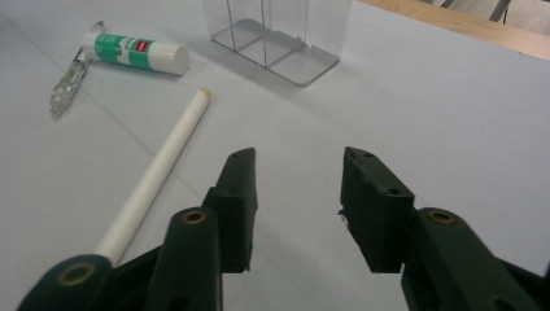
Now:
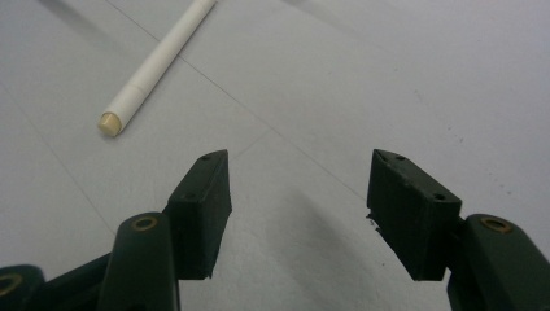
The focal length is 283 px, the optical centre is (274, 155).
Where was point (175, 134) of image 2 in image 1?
hidden
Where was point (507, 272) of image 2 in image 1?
on the gripper
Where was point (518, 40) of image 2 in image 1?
[524, 124]
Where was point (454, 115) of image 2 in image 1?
hidden
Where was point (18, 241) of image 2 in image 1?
out of view
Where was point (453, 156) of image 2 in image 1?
hidden
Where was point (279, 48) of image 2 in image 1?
[274, 153]
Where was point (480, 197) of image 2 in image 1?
out of view
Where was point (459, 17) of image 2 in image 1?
[459, 100]
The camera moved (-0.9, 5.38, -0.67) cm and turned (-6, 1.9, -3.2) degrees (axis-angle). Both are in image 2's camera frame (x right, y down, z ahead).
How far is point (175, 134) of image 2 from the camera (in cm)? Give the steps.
Same point in image 1: hidden, so can't triangulate
Estimated depth ≈ 15.5 cm
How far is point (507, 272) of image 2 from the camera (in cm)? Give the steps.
Same point in image 1: it moves with the camera, so can't triangulate
Estimated depth ≈ 5.1 cm
